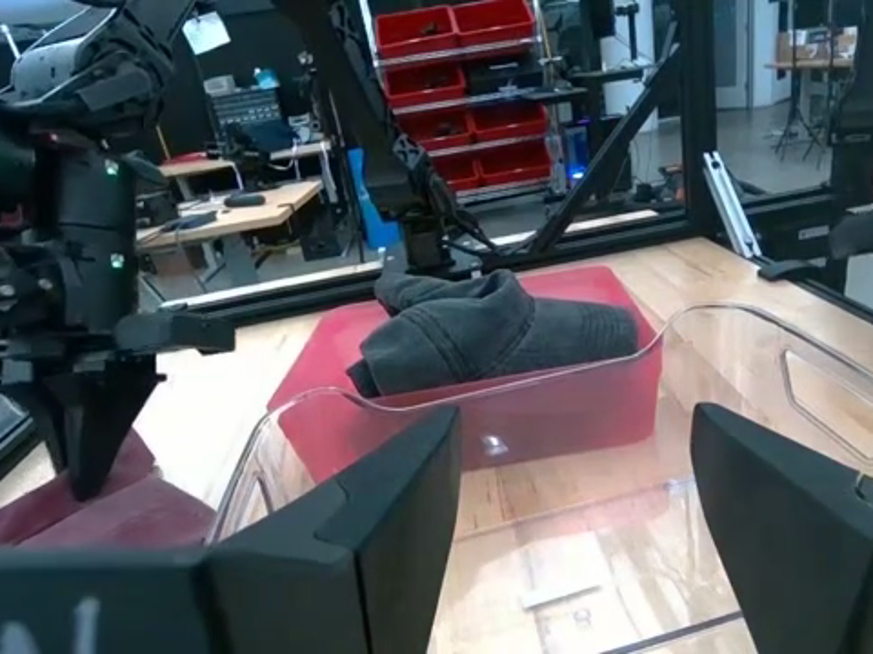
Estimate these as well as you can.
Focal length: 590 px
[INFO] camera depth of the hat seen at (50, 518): 33.9 centimeters
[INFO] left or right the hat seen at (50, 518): left
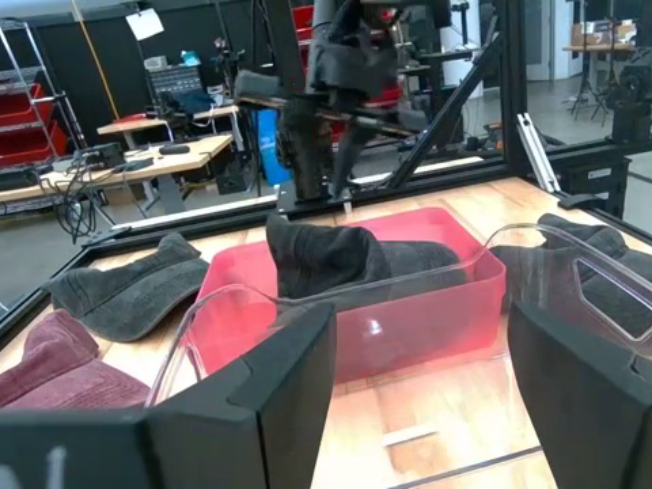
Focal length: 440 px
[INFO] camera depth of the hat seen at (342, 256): 37.9 centimeters
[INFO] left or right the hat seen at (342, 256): left
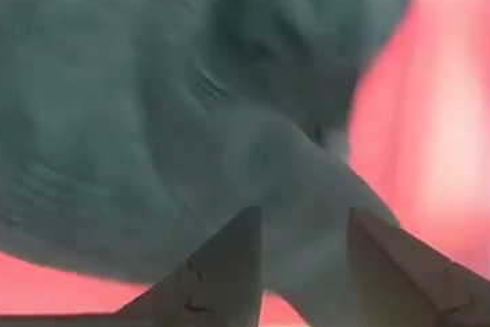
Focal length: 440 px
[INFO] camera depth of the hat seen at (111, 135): 18.4 centimeters
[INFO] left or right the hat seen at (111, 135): left
